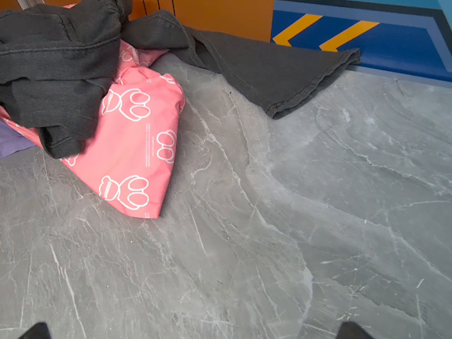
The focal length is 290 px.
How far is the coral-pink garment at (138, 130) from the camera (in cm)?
36.1
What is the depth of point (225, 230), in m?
0.340
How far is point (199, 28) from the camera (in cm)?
59.5
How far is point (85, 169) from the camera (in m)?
0.375
